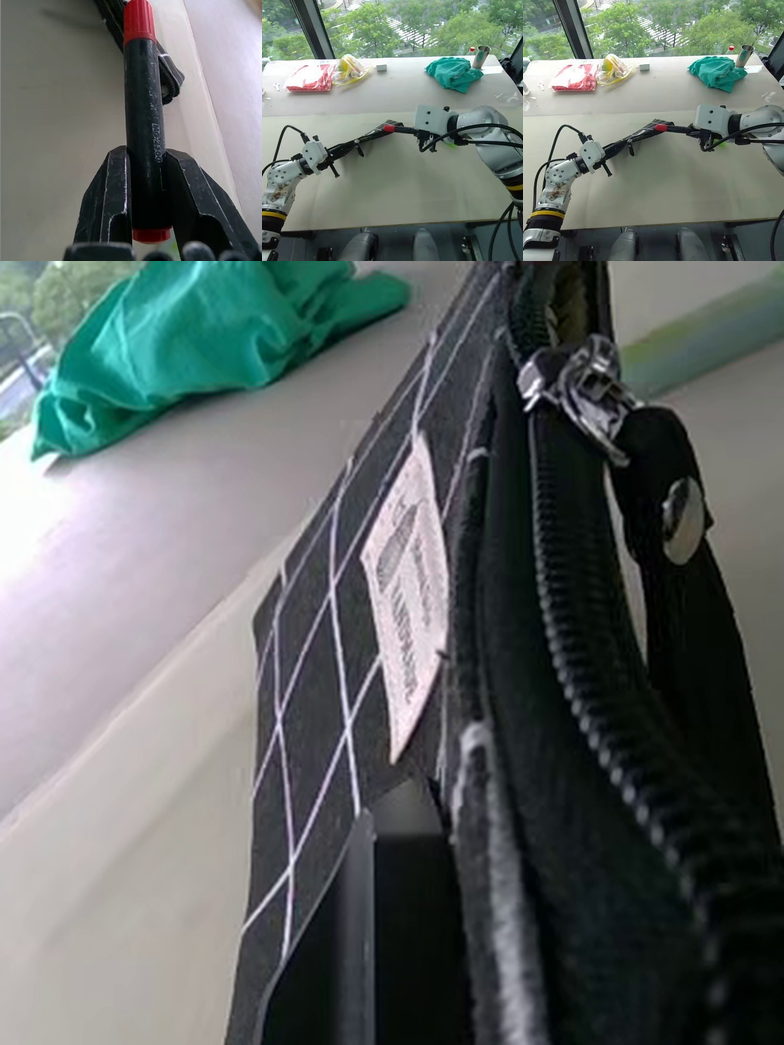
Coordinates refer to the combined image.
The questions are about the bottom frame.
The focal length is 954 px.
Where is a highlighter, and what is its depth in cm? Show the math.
Position in the image: (768, 312)
Endpoints: (751, 286), (779, 342)
Apparent size = √((779 − 751)² + (342 − 286)²) = 63 px
Real size ≈ 1.9 cm
Distance = focal length × real size / apparent size = 954 × 1.9 / 63 = 28.8 cm
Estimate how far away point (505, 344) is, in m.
0.125
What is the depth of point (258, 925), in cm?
16.9
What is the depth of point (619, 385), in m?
0.106
